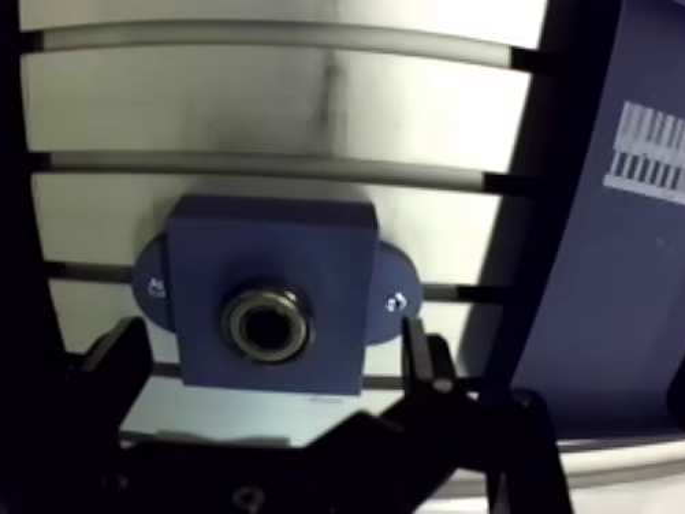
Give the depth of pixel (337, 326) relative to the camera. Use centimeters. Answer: Depth: 19.5 centimeters.
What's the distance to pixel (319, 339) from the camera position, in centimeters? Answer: 19.8 centimeters from the camera.
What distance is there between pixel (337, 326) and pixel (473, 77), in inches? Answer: roughly 4.1 inches
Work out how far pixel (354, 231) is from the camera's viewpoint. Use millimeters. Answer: I'd say 180 millimeters.
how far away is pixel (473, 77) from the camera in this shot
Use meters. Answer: Somewhere near 0.178 meters.
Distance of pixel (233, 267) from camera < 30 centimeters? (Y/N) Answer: Y.
